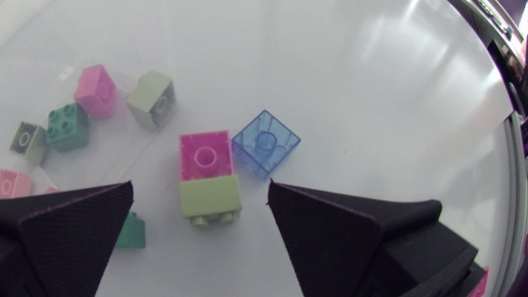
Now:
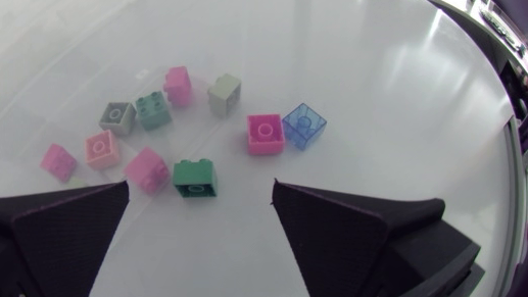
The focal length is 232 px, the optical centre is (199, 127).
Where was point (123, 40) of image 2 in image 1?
[53, 31]
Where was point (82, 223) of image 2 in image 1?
on the gripper
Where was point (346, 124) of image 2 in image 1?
[328, 132]
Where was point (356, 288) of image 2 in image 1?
on the gripper
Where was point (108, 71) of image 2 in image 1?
[33, 73]
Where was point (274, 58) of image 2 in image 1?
[227, 40]
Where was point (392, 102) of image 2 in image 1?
[387, 96]
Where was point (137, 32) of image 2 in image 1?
[68, 19]
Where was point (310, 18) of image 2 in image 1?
out of view
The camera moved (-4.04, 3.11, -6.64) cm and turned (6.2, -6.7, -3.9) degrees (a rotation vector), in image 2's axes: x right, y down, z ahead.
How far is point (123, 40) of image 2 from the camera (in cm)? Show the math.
Same point in image 1: (53, 31)
Lens distortion: too large to triangulate
Depth by eye ≈ 39.2 cm
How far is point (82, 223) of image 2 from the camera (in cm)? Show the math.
Same point in image 1: it moves with the camera, so can't triangulate
Depth by eye ≈ 6.5 cm
